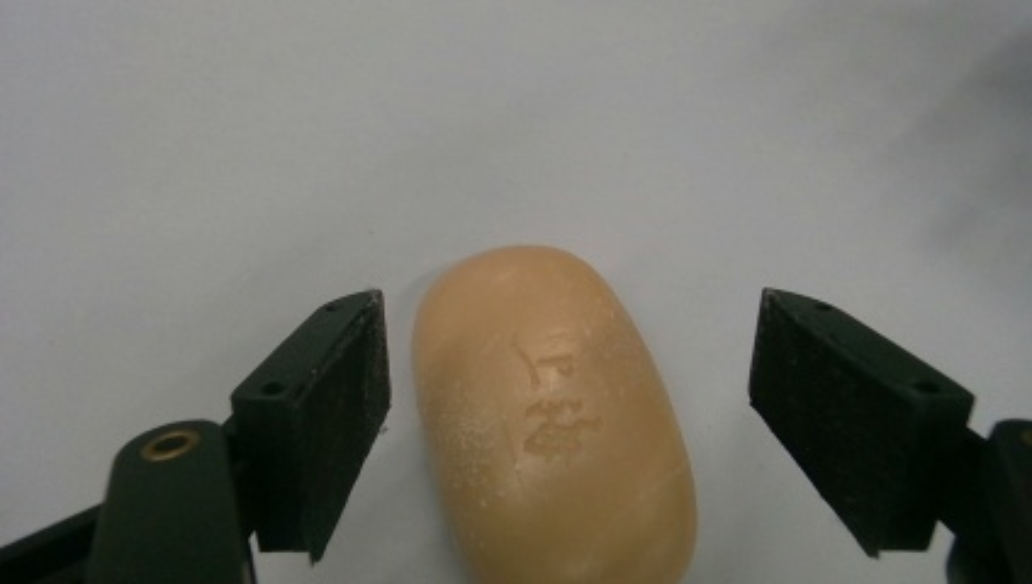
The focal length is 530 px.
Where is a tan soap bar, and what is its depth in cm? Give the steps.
Pixel: (561, 456)
Opposite edges: (432, 450), (667, 396)
Span in the image = sqrt((667 - 432)^2 + (450 - 396)^2) = 241 px
Physical span ≈ 5.6 cm
Distance = focal length * physical span / span in the image = 530 * 5.6 / 241 = 12.3 cm
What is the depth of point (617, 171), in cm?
18.3
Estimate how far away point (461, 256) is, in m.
0.163
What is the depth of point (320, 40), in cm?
20.8
